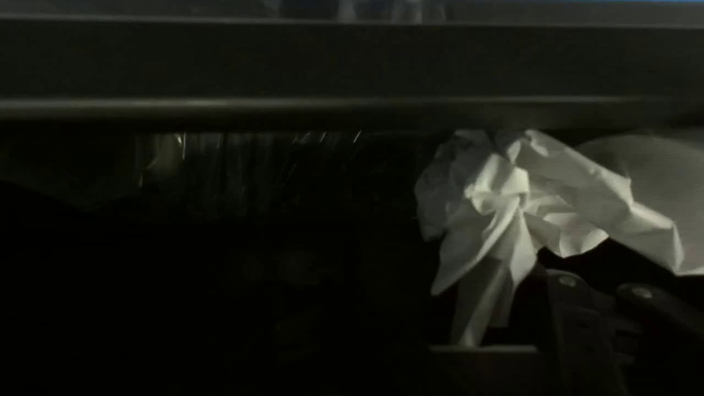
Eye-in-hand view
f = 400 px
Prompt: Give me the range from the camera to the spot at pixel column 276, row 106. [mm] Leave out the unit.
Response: 86

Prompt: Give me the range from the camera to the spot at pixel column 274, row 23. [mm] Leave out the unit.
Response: 85

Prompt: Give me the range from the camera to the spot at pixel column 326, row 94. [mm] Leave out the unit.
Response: 85

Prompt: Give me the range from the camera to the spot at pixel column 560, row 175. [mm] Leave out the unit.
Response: 108

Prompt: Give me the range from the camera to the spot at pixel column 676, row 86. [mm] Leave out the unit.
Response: 94

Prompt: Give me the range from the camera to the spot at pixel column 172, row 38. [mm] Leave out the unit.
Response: 83

